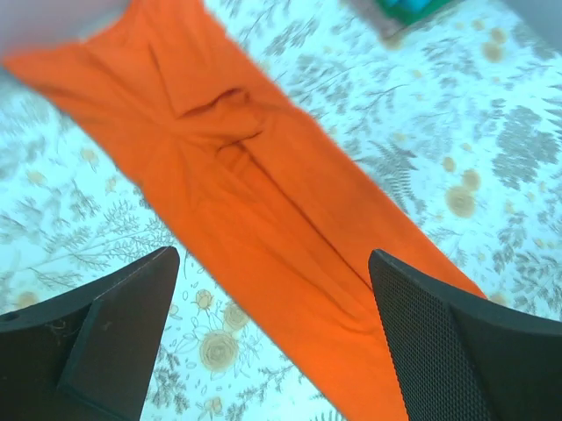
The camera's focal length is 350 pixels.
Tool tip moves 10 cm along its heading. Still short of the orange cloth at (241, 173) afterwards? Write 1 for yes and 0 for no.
1
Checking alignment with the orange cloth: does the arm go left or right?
Left.
